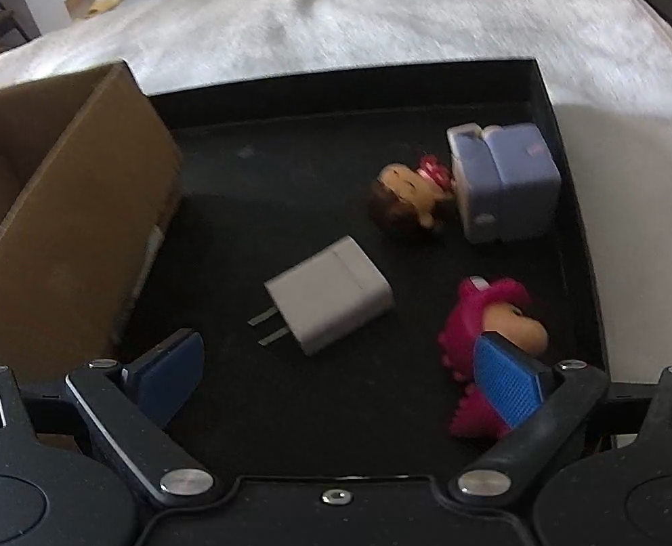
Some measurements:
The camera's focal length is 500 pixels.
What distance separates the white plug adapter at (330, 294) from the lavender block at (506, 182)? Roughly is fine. about 0.09 metres
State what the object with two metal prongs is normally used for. Charging electronic devices from a wall outlet
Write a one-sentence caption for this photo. A robotic gripper hovers over a black tray holding small toy figures and a white plug adapter.
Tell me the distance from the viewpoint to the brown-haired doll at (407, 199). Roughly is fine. about 0.23 metres
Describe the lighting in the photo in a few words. Dim inside the tray, brighter behind it
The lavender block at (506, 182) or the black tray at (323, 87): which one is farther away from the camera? the black tray
